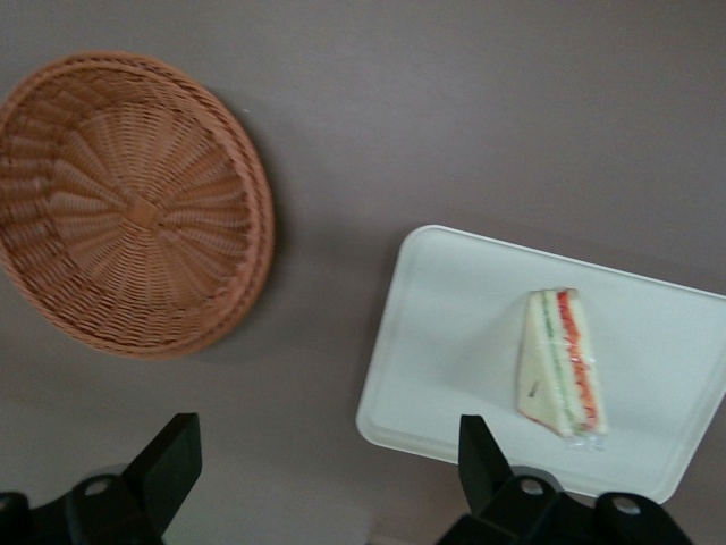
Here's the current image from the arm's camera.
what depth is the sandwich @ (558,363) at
Approximately 417 millimeters
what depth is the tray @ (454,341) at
Approximately 485 millimeters
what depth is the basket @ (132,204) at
Approximately 459 millimeters
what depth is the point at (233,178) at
Approximately 442 millimeters
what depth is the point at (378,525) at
Approximately 555 millimeters
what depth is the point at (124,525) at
Approximately 86 millimeters
